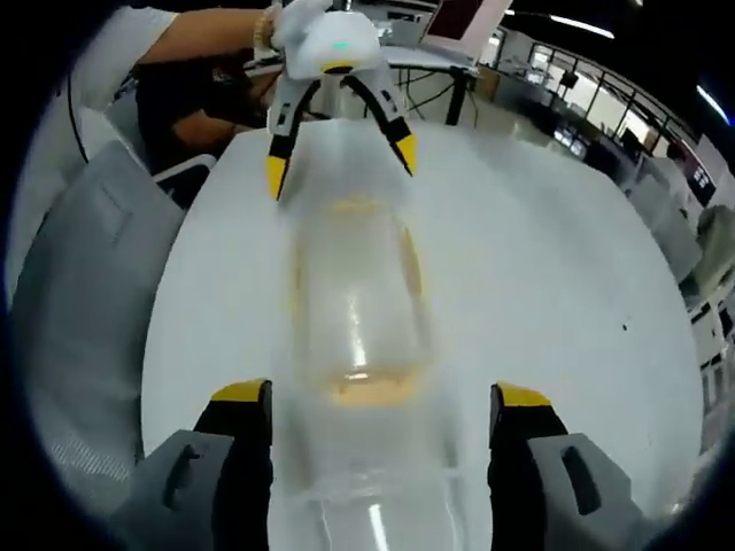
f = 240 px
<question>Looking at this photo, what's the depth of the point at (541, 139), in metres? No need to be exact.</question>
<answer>2.51 metres</answer>
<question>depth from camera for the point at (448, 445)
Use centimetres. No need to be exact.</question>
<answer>15 centimetres</answer>
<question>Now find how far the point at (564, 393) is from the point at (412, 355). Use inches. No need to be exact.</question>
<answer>7 inches</answer>
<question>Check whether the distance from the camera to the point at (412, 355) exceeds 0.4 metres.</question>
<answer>no</answer>
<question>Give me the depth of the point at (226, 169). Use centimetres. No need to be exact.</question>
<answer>31 centimetres</answer>
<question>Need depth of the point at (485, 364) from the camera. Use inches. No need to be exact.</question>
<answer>7 inches</answer>
